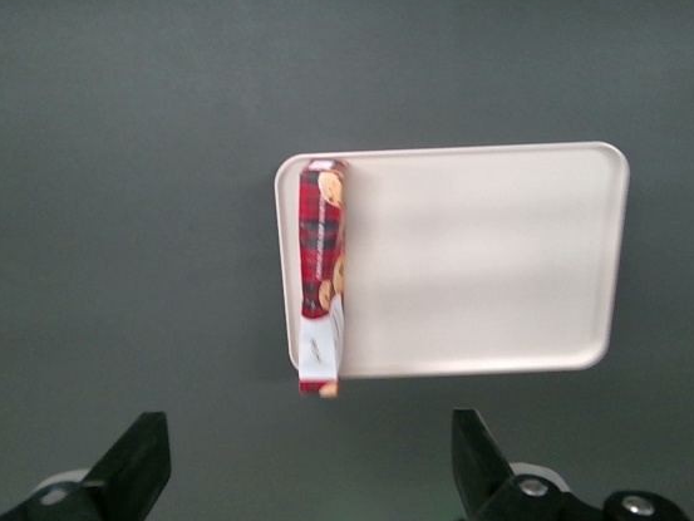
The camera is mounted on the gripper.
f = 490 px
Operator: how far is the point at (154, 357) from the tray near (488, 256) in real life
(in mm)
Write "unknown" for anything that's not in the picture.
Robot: about 397 millimetres
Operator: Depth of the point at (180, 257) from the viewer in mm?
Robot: about 529 millimetres
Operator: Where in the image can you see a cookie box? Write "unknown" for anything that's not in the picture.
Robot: (321, 275)
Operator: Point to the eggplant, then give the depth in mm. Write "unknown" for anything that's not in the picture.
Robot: unknown
